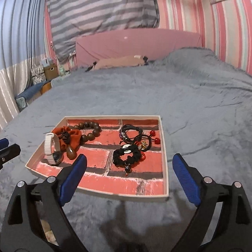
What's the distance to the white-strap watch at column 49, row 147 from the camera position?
9.7 inches
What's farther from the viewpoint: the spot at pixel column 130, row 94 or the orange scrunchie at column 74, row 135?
The spot at pixel column 130, row 94
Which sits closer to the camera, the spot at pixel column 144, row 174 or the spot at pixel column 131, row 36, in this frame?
The spot at pixel column 144, row 174
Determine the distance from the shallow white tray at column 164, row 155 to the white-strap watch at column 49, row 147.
10.4 inches
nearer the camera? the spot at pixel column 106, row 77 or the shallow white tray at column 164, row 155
The shallow white tray at column 164, row 155
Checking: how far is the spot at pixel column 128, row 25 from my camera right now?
52.0 inches
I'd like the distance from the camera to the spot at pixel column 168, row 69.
40.3 inches
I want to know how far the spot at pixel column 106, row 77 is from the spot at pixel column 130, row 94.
17.3 inches
